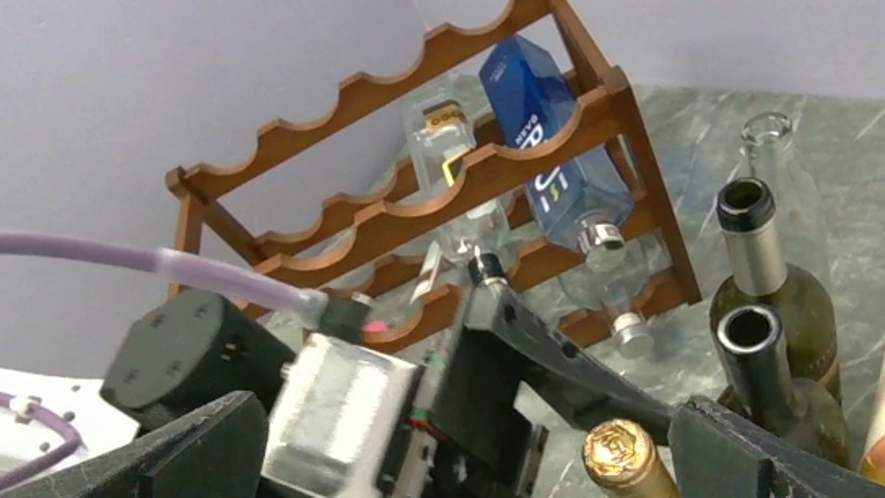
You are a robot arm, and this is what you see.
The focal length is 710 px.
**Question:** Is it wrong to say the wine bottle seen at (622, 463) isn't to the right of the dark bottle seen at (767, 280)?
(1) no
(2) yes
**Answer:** (1) no

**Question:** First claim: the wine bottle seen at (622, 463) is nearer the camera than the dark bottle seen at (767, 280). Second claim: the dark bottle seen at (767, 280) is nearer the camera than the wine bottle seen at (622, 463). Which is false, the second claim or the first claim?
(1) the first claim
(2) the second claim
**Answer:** (2) the second claim

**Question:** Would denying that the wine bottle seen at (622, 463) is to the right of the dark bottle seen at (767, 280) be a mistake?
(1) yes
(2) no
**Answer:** (2) no

